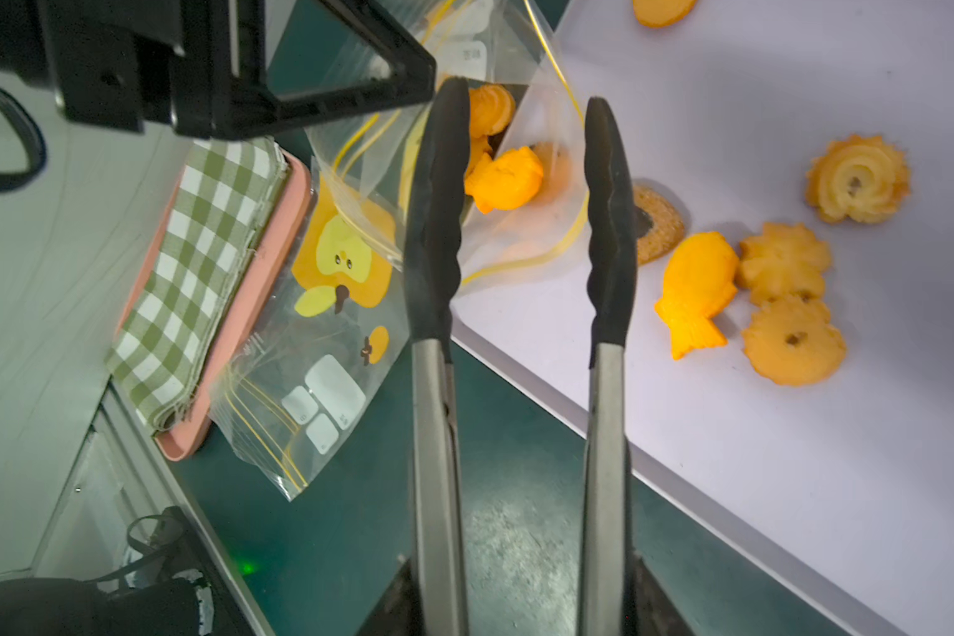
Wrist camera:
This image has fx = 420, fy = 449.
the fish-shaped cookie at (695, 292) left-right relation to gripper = right
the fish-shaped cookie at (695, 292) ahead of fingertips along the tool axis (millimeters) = 142
